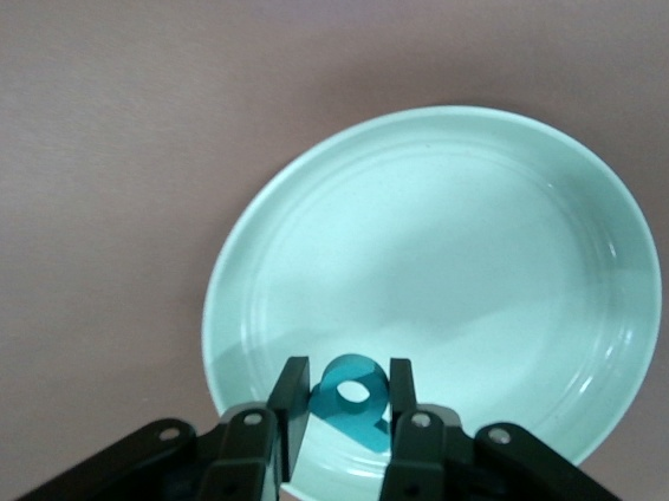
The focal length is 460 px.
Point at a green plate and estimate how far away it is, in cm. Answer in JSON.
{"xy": [463, 241], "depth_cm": 20.5}
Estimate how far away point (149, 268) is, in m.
0.20
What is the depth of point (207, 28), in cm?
17.6
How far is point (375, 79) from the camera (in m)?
0.19
